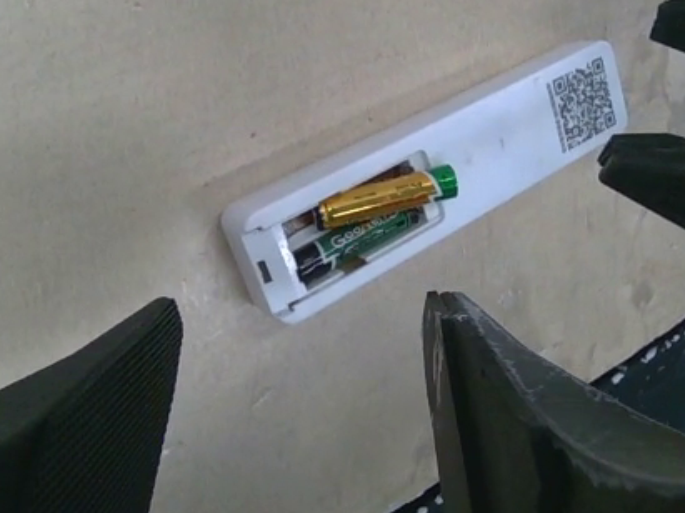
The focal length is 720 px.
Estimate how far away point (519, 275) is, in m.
0.27
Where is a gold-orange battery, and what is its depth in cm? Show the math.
Position in the image: (394, 195)
Edges: (317, 214), (456, 178)
Size in pixels = √((456 − 317)² + (214 − 178)²) = 144 px
Real size ≈ 4.2 cm
Depth = focal length × real size ÷ size in pixels = 720 × 4.2 ÷ 144 = 21.0 cm
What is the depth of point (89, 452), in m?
0.09
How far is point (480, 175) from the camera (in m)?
0.23
